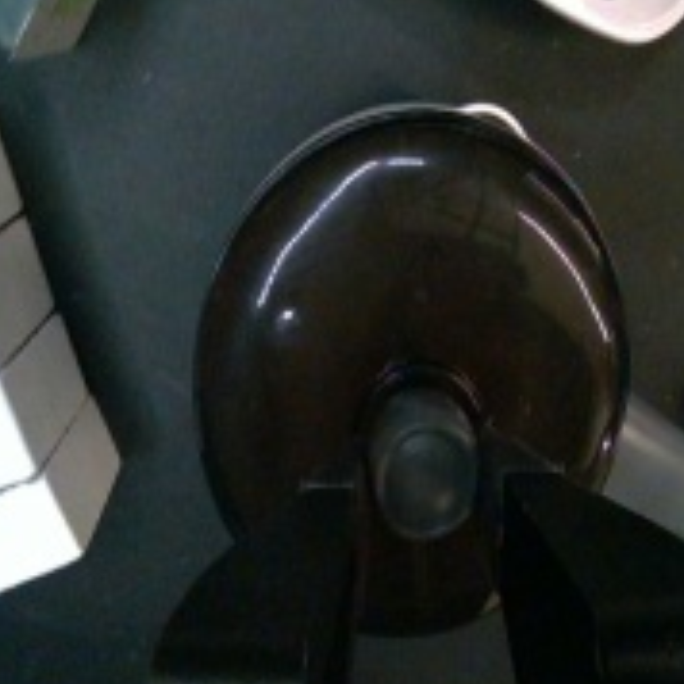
What distance is the surface at [359, 71] from the camera at (centimetres)? Answer in JSON. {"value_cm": 16.3}
Out of the surface at [628, 51] and the surface at [616, 682], which is closer in? Answer in JSON. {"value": "surface at [616, 682]"}
Could you estimate how far the surface at [159, 59] is from the camera (centimetres)? Answer in JSON. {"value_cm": 16.2}
I want to know how far the surface at [643, 136] is from the camera. (Unit: centimetres) Answer in JSON. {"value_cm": 16.9}
